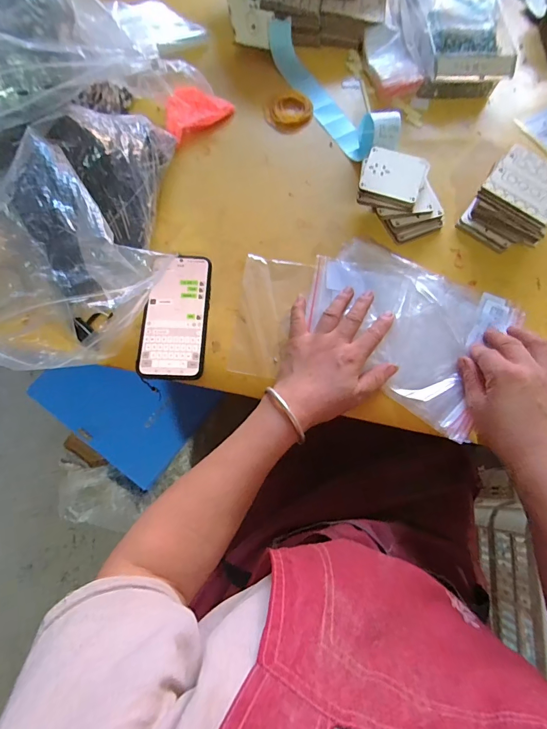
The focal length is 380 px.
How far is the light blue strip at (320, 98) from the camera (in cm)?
55.3
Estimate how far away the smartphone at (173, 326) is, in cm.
45.9
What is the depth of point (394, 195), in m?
0.474
